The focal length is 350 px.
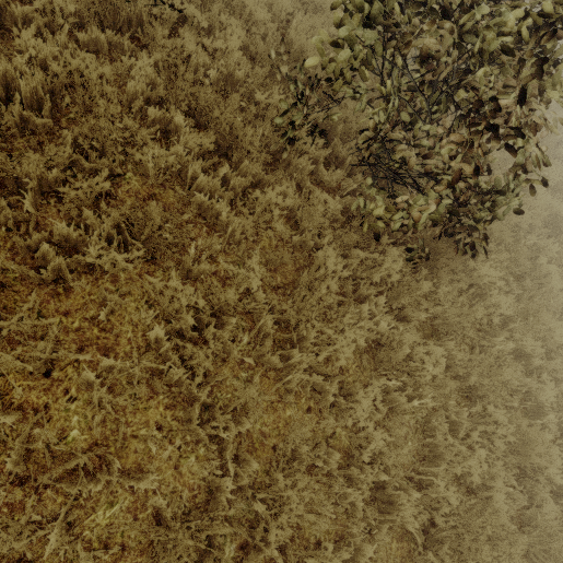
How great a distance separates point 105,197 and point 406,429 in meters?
4.20

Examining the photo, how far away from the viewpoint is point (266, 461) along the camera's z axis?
3.35 m

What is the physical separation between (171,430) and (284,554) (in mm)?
1504

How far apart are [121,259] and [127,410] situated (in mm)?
1265

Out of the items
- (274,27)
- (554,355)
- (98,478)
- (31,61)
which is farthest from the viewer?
(554,355)

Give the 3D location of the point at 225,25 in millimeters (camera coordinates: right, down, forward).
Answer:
(-813, -3746, 5045)

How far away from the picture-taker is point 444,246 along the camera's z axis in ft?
15.7

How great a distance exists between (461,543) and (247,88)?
5.94 m

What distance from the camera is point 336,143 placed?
5057mm

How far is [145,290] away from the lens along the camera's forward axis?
337 cm

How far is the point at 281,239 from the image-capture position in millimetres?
4345

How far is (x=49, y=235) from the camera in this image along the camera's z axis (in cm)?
315

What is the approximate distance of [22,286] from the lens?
115 inches

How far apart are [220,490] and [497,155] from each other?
7904 millimetres

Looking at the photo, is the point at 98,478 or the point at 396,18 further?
the point at 396,18

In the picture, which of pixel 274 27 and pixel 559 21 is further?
pixel 274 27

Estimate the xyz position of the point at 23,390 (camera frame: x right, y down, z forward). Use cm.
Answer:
(-196, 83, 270)

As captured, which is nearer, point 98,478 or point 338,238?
point 98,478

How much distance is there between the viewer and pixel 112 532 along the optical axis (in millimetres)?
2659

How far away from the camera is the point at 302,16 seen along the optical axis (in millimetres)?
5925

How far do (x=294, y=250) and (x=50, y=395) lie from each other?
2846 mm

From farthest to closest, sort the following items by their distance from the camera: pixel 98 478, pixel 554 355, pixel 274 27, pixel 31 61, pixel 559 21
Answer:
pixel 554 355 → pixel 274 27 → pixel 31 61 → pixel 559 21 → pixel 98 478

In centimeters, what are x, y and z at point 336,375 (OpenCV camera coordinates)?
(63, 107, 403)
